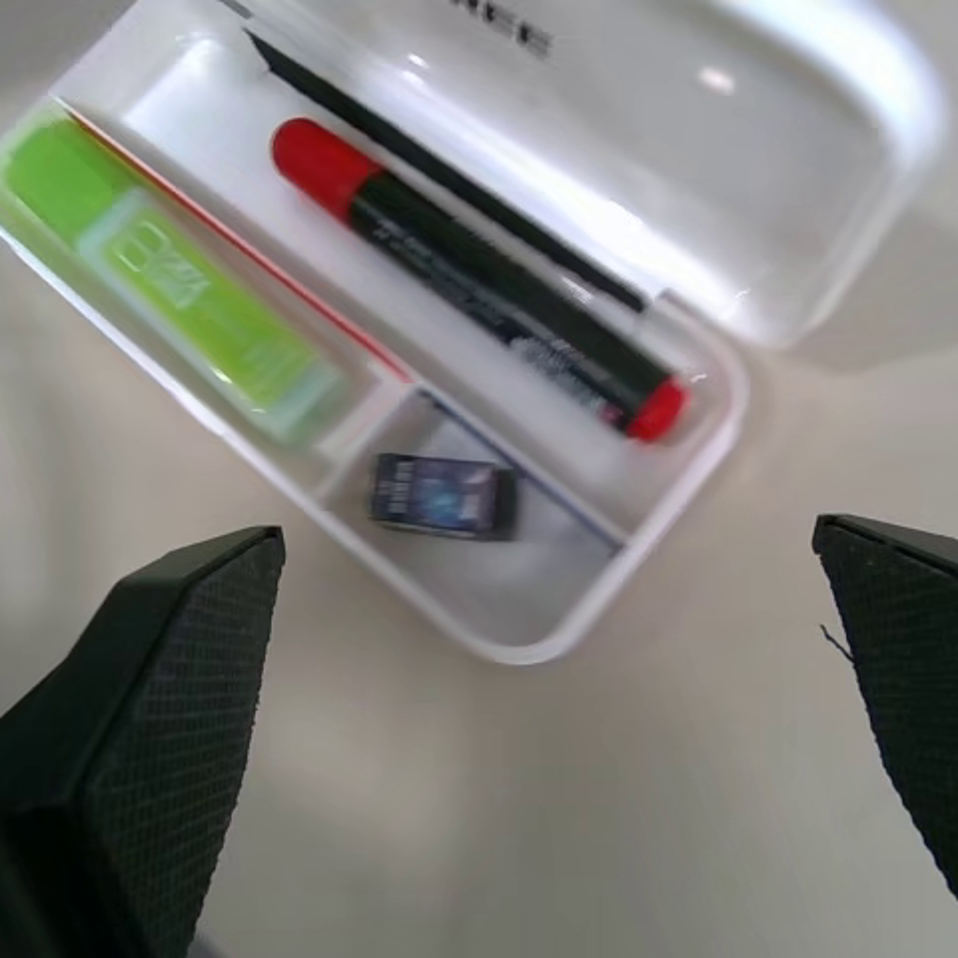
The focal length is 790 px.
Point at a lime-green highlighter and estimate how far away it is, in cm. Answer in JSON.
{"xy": [84, 194], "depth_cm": 20.2}
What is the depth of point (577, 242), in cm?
19.9
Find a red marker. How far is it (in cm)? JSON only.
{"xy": [607, 374], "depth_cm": 17.9}
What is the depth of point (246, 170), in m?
0.22
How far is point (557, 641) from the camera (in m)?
0.18
